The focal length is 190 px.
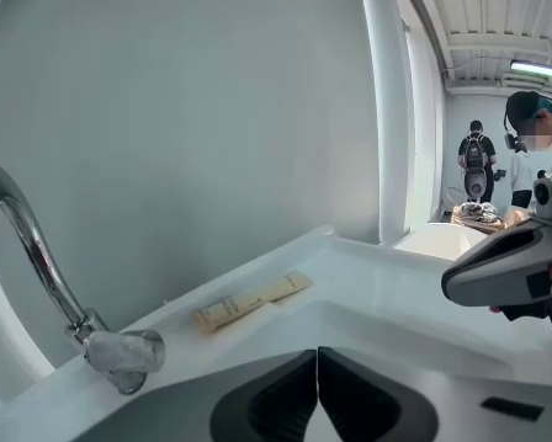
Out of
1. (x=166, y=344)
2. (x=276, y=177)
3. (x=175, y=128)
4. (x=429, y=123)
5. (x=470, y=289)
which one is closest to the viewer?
(x=470, y=289)

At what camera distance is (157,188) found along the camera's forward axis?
0.366 m

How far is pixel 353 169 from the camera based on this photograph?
847 mm

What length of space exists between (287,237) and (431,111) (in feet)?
7.052

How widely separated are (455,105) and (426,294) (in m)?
4.414

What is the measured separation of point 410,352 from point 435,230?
4.681ft

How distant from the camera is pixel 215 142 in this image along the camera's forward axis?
0.434 metres

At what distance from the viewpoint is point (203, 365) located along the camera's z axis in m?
0.197

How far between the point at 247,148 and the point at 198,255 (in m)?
0.290

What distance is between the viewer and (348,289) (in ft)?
1.014

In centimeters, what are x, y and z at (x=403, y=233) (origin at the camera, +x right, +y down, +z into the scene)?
(84.6, 5.7, 106.0)

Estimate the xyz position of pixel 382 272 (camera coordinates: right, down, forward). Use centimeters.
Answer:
(21.8, 10.3, 33.0)

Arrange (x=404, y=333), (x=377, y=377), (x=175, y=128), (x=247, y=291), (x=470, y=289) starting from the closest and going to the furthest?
(x=377, y=377) → (x=470, y=289) → (x=404, y=333) → (x=247, y=291) → (x=175, y=128)

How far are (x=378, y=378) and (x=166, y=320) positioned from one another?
32.1 cm

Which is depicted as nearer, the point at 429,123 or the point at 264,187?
the point at 264,187

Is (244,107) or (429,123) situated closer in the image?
(244,107)

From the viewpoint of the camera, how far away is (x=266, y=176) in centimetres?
53.6

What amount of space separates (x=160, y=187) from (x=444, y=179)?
3.777 metres

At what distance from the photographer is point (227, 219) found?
47.0 cm

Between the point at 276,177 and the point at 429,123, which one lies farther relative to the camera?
the point at 429,123

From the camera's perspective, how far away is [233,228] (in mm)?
482

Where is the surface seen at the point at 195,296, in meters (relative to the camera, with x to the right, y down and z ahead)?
(-0.145, 0.125, 0.305)

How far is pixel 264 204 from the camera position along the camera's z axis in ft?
1.761
